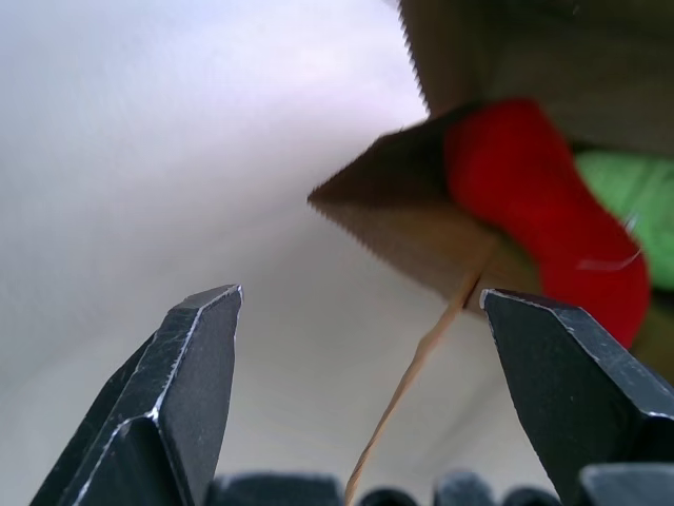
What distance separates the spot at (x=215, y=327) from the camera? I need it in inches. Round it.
3 inches
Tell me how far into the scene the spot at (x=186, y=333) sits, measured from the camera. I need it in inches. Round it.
3 inches
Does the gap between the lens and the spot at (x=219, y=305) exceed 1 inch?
yes
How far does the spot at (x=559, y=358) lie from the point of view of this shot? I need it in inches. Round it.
3 inches
